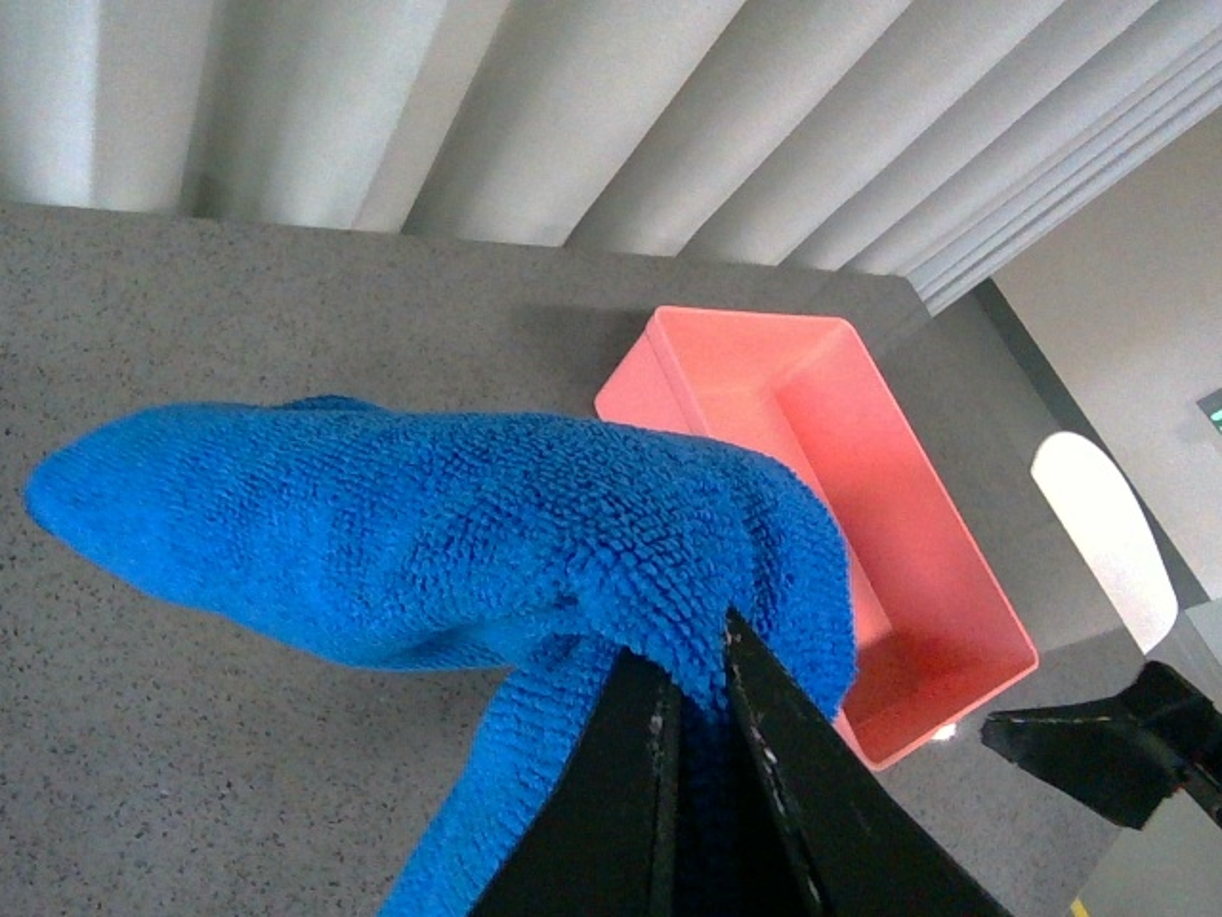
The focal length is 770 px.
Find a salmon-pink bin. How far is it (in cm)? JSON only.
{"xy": [787, 386], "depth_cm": 73.6}
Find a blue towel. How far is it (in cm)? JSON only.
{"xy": [371, 535], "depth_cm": 11.7}
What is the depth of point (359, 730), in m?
0.39
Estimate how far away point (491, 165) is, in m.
0.59
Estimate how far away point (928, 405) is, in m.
0.95
